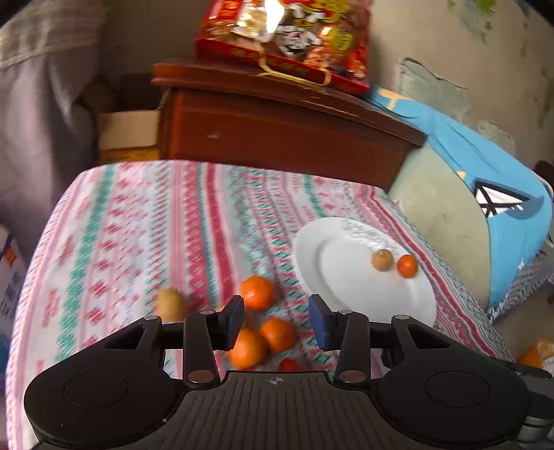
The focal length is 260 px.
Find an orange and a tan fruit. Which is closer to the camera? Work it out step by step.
Orange: pixel (255, 289), depth ≈ 22.4 cm
Tan fruit: pixel (381, 260), depth ≈ 31.9 cm
Comparison: 22.4 < 31.9
Closer to the camera: orange
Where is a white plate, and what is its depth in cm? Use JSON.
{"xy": [333, 266], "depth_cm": 30.3}
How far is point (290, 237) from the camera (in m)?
0.321
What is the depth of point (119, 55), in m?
0.468
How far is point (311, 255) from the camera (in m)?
0.297
